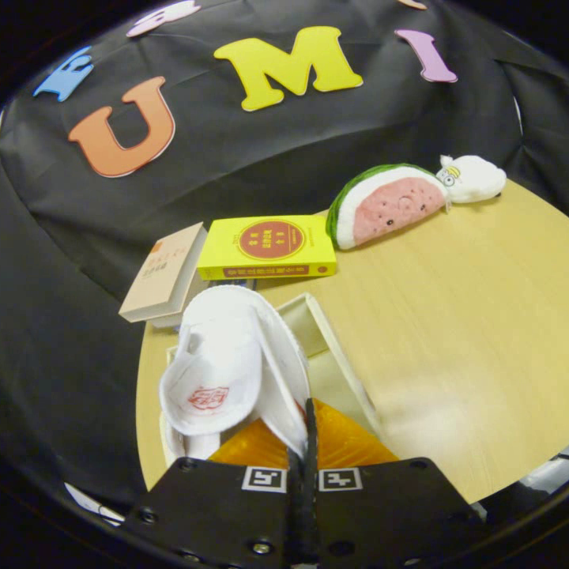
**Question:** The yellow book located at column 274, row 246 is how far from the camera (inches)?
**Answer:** 19.6 inches

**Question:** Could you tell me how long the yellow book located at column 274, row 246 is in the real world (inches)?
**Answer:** 10.5 inches

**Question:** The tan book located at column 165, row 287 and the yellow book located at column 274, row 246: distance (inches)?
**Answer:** 9.5 inches

